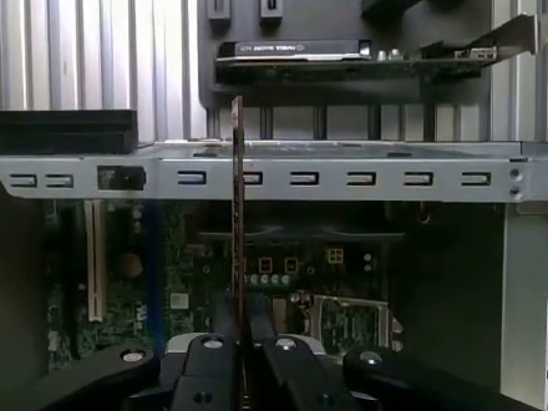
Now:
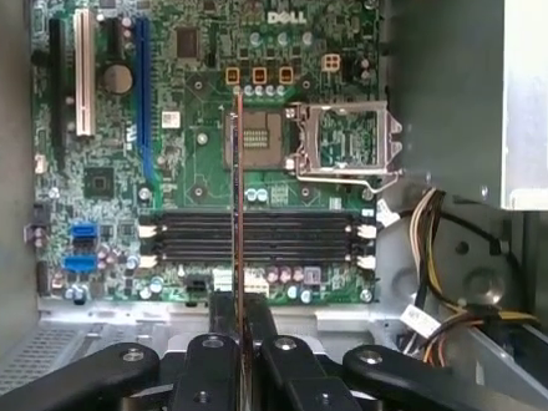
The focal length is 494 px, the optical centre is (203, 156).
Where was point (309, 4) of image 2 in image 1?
hidden
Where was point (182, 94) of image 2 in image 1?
[190, 277]
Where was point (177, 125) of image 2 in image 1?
[186, 306]
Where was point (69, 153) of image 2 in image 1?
[81, 330]
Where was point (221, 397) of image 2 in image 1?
on the gripper
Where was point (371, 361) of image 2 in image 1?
on the gripper
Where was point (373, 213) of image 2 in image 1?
hidden
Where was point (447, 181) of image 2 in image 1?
out of view
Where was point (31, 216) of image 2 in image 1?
hidden
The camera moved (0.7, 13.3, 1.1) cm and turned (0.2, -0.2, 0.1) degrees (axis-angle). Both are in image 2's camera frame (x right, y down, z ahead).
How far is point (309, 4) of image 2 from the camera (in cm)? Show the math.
Same point in image 1: hidden, so can't triangulate
Depth by eye ≈ 34.0 cm
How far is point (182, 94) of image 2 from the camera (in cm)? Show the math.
Same point in image 1: (190, 277)
Lens distortion: small
Without the rotation = (190, 277) rotated by (-0.2, 0.2, -0.1) degrees = (192, 279)
Disparity in y = 279 − 94 = 185 px
Pixels from centre = 279 − 156 = 123 px
Depth = (focal length × move down − pixels from centre × move ahead) / disparity = (494 × 13.3 − 123 × 1.1) / 185 = (6570.2 − 135.3) / 185 = 6434.9 / 185 = 34.8 cm
